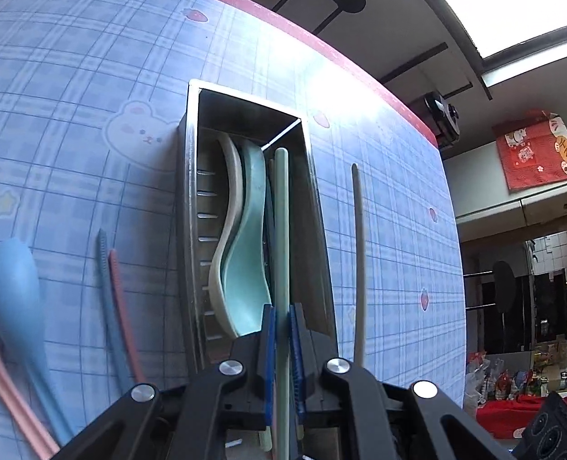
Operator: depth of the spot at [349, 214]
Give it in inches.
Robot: Approximately 10.9 in
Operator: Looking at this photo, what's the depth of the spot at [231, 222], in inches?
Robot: Approximately 6.7 in
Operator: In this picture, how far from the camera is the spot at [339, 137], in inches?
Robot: Approximately 12.0 in
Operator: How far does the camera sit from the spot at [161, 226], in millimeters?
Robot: Approximately 163 mm
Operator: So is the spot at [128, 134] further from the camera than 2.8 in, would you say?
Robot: Yes
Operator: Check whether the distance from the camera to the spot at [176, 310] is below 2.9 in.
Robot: No
